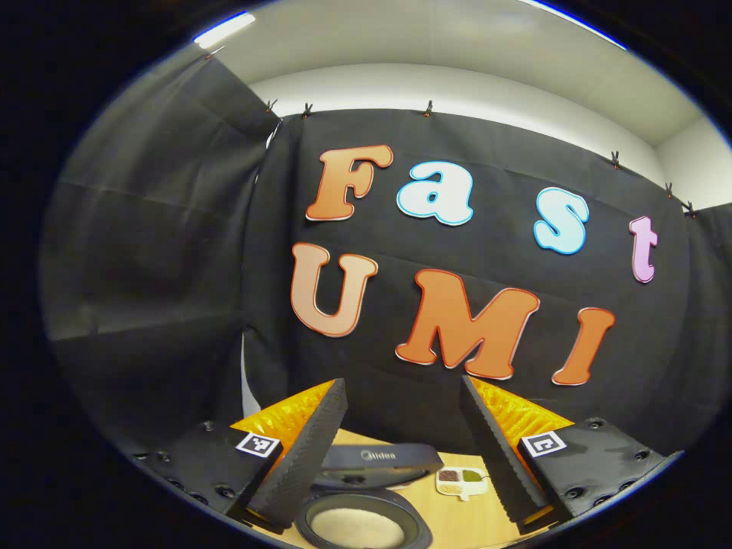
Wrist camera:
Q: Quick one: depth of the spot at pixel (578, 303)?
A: The distance between the lens and the spot at pixel (578, 303) is 49.1 centimeters.
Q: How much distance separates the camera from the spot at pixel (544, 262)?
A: The range from the camera to the spot at pixel (544, 262) is 54.2 centimeters.
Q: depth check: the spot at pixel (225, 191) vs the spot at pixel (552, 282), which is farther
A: Between the spot at pixel (225, 191) and the spot at pixel (552, 282), the greater distance from the camera belongs to the spot at pixel (225, 191).
